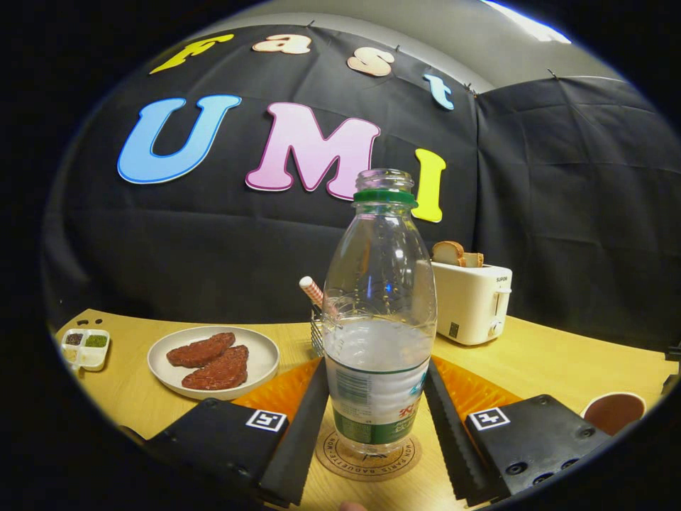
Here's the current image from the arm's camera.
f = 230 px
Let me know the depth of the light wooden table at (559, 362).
I'd say 209 millimeters.
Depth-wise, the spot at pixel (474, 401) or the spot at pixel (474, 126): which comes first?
The spot at pixel (474, 401), I think.
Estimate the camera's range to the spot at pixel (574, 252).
Roughly 549 millimeters from the viewpoint.
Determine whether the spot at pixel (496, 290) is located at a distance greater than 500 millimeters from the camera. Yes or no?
No
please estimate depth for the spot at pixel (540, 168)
It's roughly 669 millimeters from the lens.
